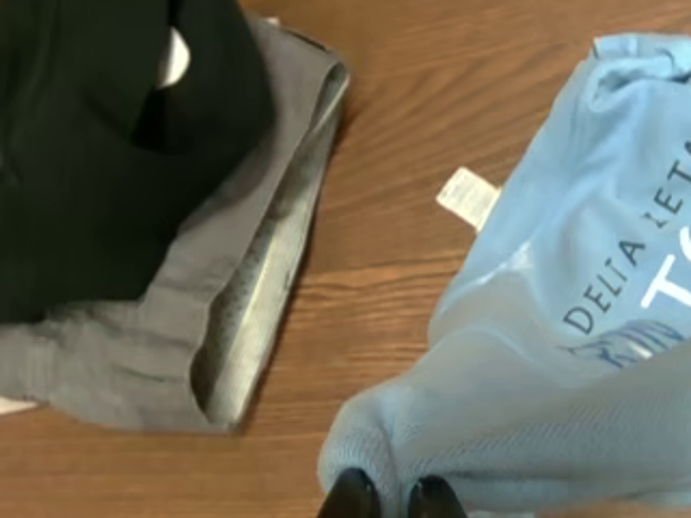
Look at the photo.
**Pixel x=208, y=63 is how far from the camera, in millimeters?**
386 mm

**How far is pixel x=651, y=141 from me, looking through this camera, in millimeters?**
362 mm

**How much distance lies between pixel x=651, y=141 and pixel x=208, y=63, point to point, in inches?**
9.5 in

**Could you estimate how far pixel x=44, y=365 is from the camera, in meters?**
0.393 m

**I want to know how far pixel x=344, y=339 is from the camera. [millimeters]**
429 mm

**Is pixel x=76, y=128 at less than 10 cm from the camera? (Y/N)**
N

